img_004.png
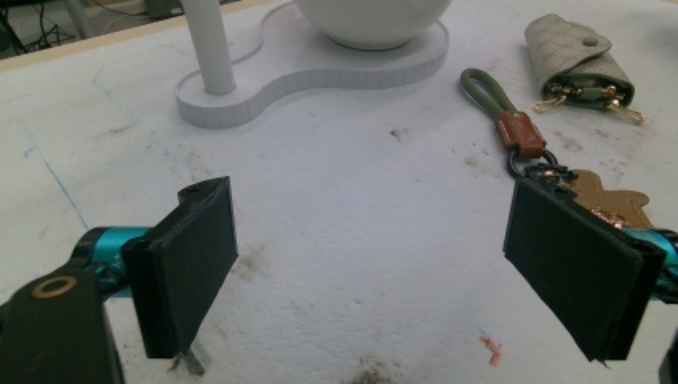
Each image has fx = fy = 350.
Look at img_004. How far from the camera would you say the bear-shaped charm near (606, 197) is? 18.9 centimeters
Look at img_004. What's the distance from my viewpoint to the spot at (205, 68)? 21.3 centimeters
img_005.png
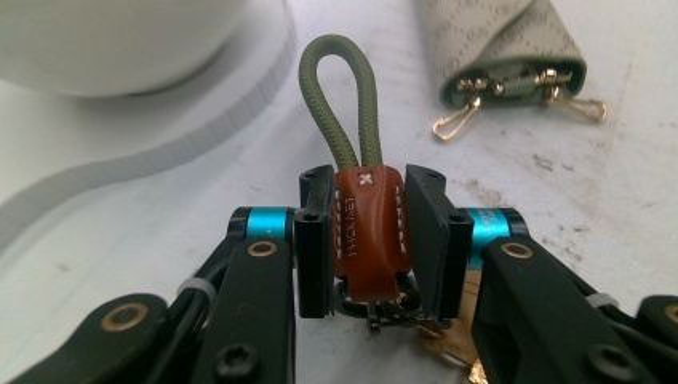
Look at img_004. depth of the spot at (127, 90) 25.0 centimeters
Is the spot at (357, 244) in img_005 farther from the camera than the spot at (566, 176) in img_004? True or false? false
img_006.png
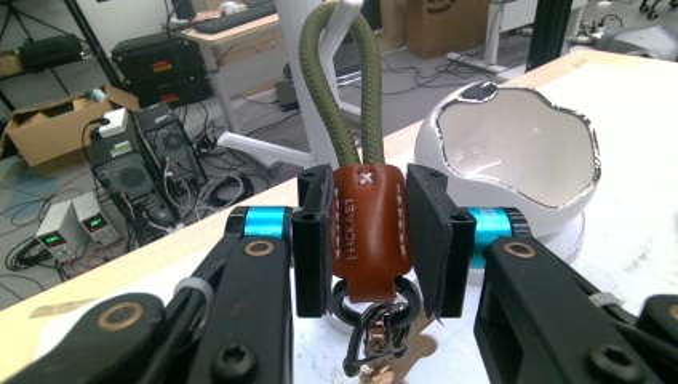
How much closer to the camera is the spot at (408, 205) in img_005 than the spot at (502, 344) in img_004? 3.8 centimeters
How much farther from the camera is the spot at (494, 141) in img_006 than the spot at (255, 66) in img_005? 15.4 centimeters
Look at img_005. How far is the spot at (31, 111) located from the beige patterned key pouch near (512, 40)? 22.3 centimeters
